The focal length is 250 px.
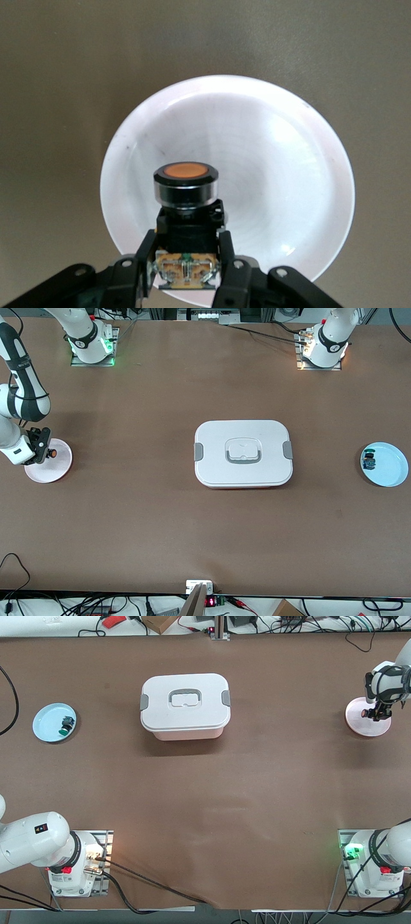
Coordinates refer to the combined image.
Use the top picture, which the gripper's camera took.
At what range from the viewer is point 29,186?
220 mm

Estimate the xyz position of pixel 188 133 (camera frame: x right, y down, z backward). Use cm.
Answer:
(-1.3, -1.6, -18.6)

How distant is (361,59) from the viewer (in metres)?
0.167

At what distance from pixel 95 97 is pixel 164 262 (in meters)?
0.136

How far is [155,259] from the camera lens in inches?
5.54

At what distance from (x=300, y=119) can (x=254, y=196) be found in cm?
6.8

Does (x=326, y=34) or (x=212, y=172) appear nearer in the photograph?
(x=212, y=172)

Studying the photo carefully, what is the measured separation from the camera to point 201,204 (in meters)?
0.132

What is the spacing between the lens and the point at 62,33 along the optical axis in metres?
0.183

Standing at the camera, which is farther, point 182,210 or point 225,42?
point 225,42

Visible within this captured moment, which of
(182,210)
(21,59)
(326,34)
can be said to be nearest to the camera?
(182,210)

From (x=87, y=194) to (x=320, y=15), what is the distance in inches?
8.88

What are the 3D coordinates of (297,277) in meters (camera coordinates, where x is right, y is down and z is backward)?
(0.039, 0.053, -0.106)

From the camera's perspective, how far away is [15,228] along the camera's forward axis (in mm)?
234

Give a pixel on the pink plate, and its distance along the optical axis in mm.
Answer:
[257,161], 186 mm

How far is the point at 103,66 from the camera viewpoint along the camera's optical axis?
18.6 cm

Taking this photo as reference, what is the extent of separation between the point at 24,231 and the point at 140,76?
18.7cm

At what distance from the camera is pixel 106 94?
19.1 centimetres
